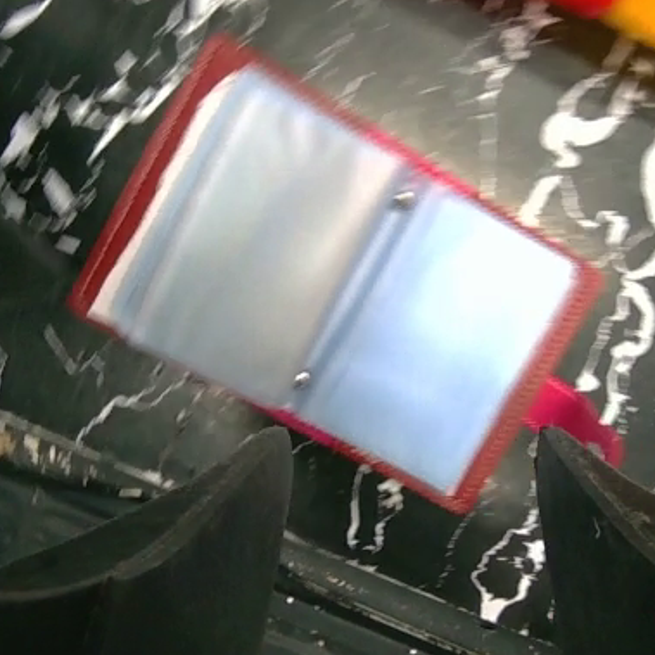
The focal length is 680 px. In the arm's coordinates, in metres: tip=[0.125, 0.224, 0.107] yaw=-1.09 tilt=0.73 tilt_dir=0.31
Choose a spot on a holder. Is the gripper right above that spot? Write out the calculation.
Holder: at (332, 291)
Going straight down, the gripper lands at: (378, 376)
Error right in the image ~ -0.016 m
Error up in the image ~ 0.030 m
Image right, in the arm's axes = (cos(yaw), sin(yaw)) = (cos(-1.09), sin(-1.09)) = (0.462, -0.887)
Image up, in the arm's axes = (-sin(yaw), cos(yaw)) = (0.887, 0.462)
Move = error right * image right + error up * image up = -0.016 * (0.462, -0.887) + 0.030 * (0.887, 0.462) = (0.019, 0.028) m
Goal = tip + move = (0.125, 0.224) + (0.019, 0.028) = (0.144, 0.252) m
Length of the move = sqrt(0.019**2 + 0.028**2) = 0.034 m
Lined up (within 0.02 m)? 0.034 >= 0.02, so no
